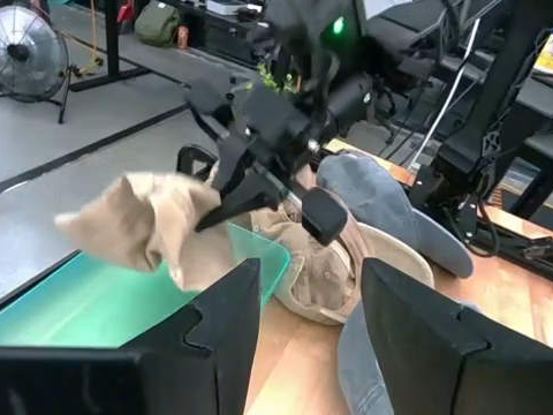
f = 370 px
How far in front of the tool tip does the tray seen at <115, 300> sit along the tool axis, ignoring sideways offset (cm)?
Around 25.9 centimeters forward.
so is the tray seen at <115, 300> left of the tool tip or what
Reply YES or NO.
YES
